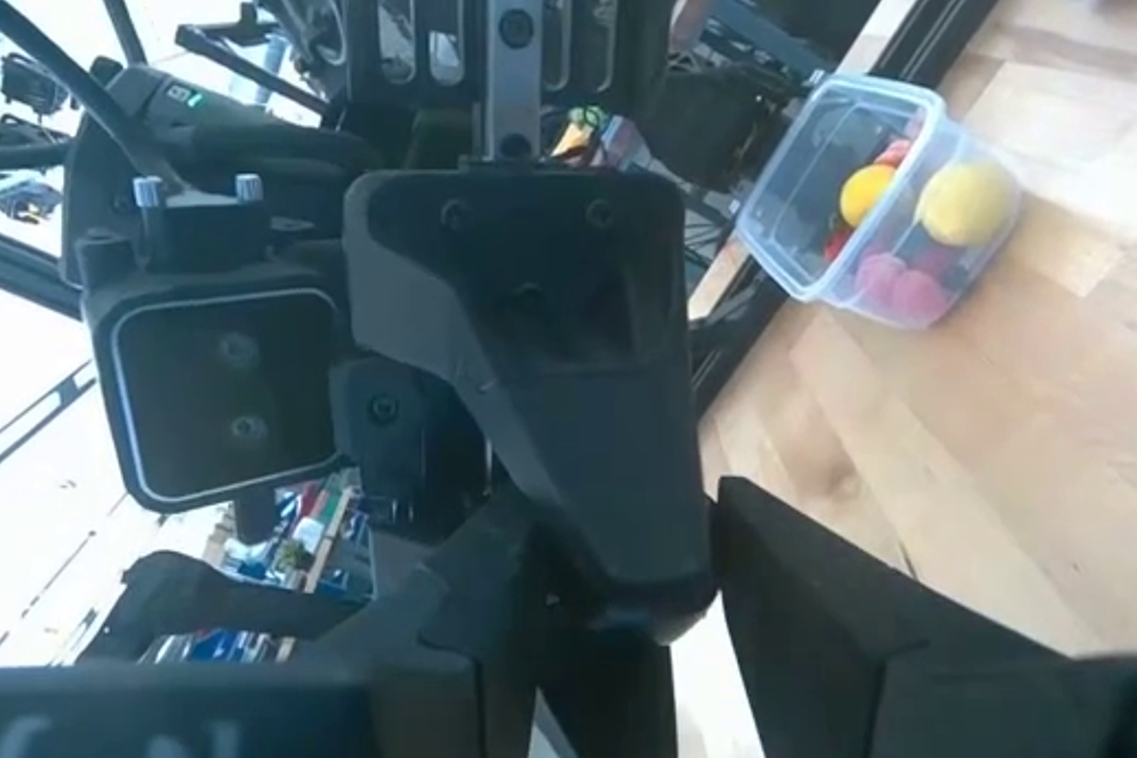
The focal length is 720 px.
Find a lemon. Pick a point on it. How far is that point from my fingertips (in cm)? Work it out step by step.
Where the fingertips would meet: pixel (650, 510), depth ≈ 10.9 cm
Lemon: pixel (966, 194), depth ≈ 36.2 cm
Forward = object depth - fingertip depth = 36.2 - 10.9 = 25.3 cm
Right of the fingertips ≈ 18.6 cm
Down from the fingertips ≈ -11.7 cm
Distance = sqrt(forward^2 + right^2 + down^2) = sqrt(25.3^2 + 18.6^2 + (-11.7)^2) = 33.5 cm
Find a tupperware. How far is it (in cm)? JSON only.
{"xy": [922, 244], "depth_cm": 37.1}
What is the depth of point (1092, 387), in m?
0.30
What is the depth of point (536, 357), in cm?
10.3
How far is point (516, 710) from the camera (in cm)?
6.5
